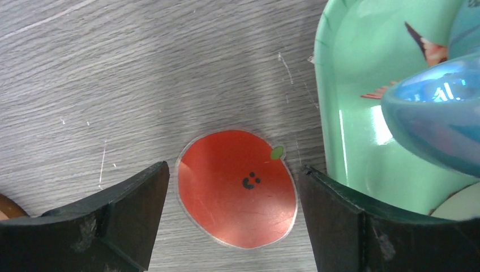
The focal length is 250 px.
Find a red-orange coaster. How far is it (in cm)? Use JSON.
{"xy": [237, 192], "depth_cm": 16.3}
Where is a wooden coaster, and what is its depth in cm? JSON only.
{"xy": [11, 209], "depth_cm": 20.1}
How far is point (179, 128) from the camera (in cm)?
16.0
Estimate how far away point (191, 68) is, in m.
0.15
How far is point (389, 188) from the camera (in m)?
0.14
